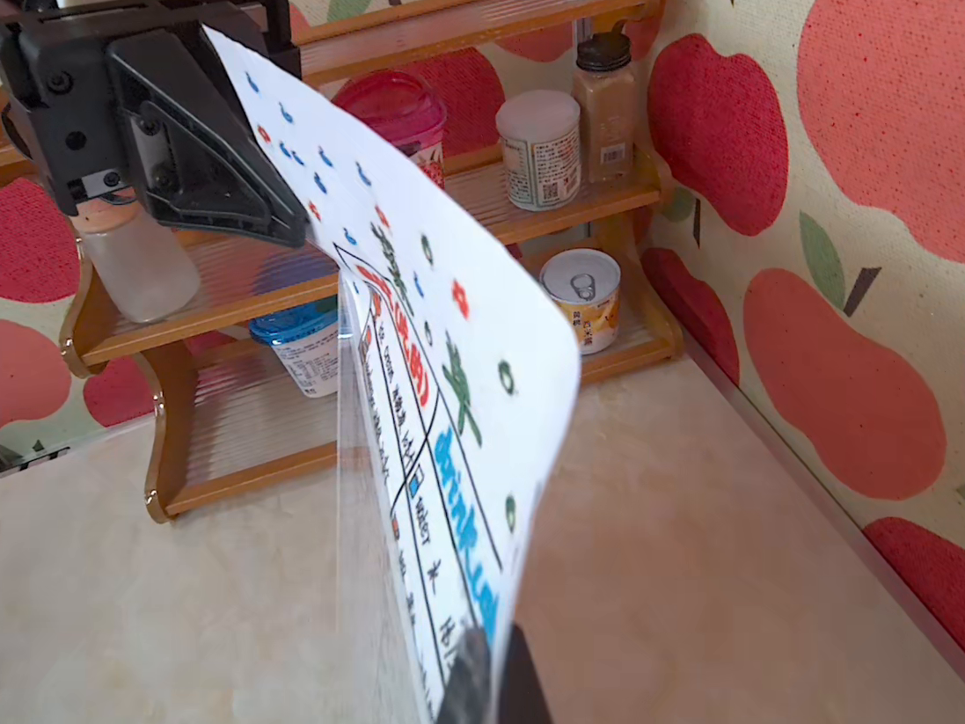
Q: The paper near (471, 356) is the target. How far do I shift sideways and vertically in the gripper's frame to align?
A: Go 3 millimetres to the left and 37 millimetres up.
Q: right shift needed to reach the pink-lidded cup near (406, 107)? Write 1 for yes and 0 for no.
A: 0
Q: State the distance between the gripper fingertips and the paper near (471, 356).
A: It's 46 millimetres.
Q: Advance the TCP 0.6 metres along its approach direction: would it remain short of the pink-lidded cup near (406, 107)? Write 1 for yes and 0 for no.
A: 0
